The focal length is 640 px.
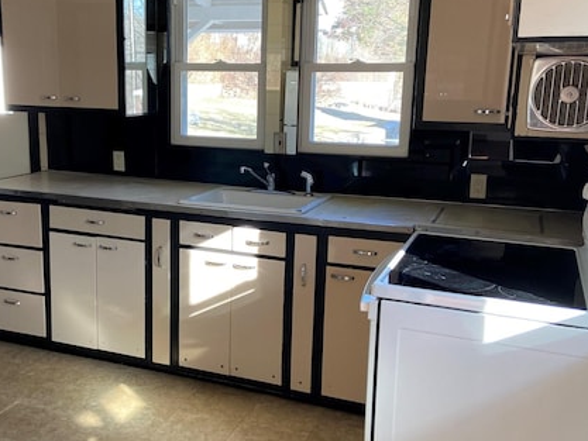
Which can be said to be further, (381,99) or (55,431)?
(381,99)

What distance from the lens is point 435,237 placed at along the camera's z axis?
2525 millimetres

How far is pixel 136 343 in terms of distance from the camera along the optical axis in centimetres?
323

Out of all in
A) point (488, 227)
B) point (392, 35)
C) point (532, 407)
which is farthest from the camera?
point (392, 35)

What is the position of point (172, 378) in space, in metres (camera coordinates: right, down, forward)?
(-0.61, 0.79, 3.19)

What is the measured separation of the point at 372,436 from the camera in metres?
1.98

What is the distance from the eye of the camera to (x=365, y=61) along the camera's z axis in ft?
10.6

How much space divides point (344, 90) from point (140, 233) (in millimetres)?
1261

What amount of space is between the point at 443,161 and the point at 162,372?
5.73 ft

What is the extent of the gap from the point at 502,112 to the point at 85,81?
2.08 m

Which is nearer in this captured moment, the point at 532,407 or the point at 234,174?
the point at 532,407

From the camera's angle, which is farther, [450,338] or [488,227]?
[488,227]

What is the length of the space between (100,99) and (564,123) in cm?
223

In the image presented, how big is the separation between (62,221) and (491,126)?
2121 millimetres

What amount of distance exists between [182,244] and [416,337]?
4.76ft

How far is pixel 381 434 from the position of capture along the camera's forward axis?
6.48ft

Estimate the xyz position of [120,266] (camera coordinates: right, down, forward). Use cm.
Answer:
(-88, 24, 317)

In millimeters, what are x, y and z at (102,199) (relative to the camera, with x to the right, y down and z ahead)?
(-956, -105, 3113)

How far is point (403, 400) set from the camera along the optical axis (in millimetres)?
1946

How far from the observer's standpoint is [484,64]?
106 inches

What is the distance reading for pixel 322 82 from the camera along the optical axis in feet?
10.9

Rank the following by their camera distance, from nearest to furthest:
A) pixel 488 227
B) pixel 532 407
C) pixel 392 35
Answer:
pixel 532 407 → pixel 488 227 → pixel 392 35

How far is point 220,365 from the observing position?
3105 millimetres
